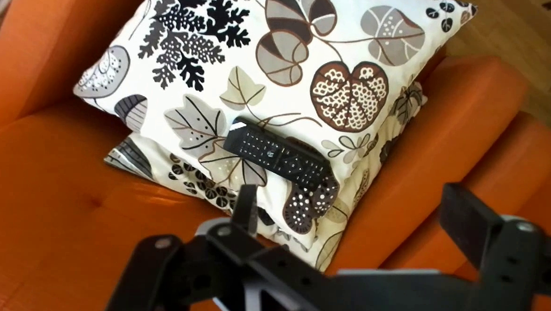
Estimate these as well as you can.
What's the range from the camera to the point at x=397, y=216? Answer: About 58.2 cm.
What's the range from the camera to the point at x=492, y=252? Answer: About 9.4 cm.
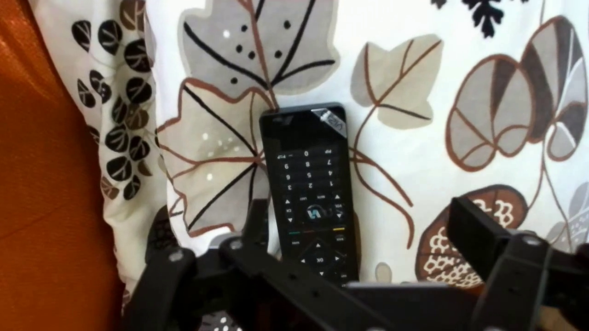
What's the range from the camera to the point at x=169, y=149? Answer: About 21.0 cm.
What's the range from the camera to the point at x=116, y=304? Answer: About 29.6 cm.
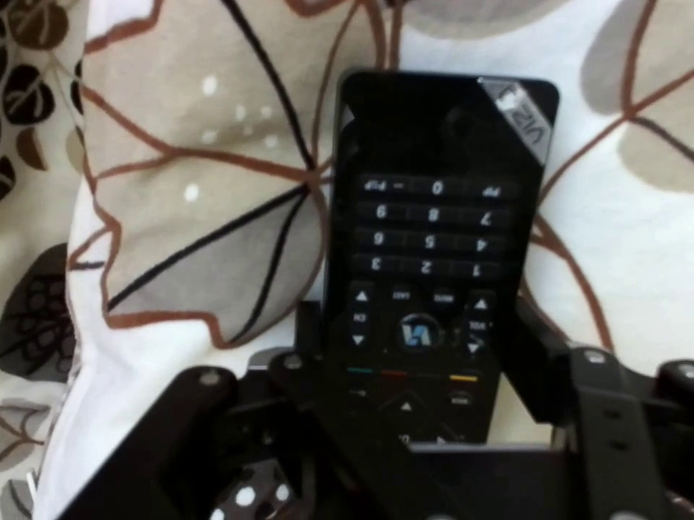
What's the range from the camera to the point at x=458, y=53? Answer: About 12.9 cm.
What's the range from the camera to the point at x=436, y=293? Answer: About 14.3 cm.
